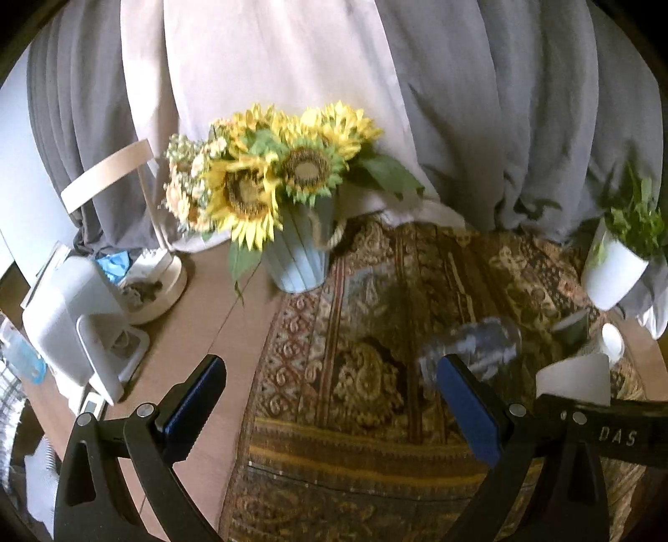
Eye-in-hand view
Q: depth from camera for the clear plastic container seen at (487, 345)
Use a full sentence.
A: From the viewpoint of this photo, the clear plastic container seen at (487, 345) is 22.8 cm away.
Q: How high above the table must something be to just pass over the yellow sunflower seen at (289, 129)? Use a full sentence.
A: The top of the yellow sunflower seen at (289, 129) is 25.7 cm above the table.
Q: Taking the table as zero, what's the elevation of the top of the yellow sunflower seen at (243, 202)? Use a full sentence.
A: Measured up from the table, the highest point of the yellow sunflower seen at (243, 202) is at 23.1 cm.
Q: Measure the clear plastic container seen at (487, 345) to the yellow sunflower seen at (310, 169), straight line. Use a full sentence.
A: The yellow sunflower seen at (310, 169) lies at a distance from the clear plastic container seen at (487, 345) of about 25.3 cm.
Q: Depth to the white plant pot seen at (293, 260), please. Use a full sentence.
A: Seen from the camera, the white plant pot seen at (293, 260) lies at a depth of 35.2 cm.
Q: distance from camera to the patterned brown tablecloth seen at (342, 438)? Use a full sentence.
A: The camera depth at the patterned brown tablecloth seen at (342, 438) is 23.6 cm.
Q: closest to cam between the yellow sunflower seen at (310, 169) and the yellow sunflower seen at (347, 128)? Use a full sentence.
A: Between the yellow sunflower seen at (347, 128) and the yellow sunflower seen at (310, 169), the nearer to the camera turns out to be the yellow sunflower seen at (310, 169).
